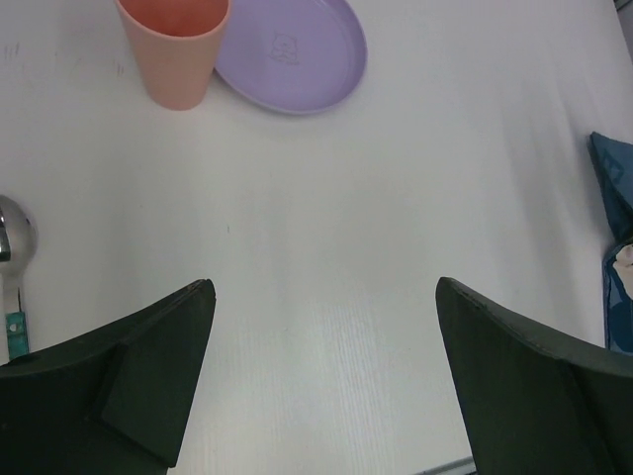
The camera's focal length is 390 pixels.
**Question:** Quick one: is the spoon leftward of the tool tip? Answer yes or no.
**Answer:** yes

**Question:** Quick one: is the purple plate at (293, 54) leftward of the tool tip? Answer yes or no.
**Answer:** yes

**Question:** Quick one: is the cup leftward of the tool tip? Answer yes or no.
**Answer:** yes

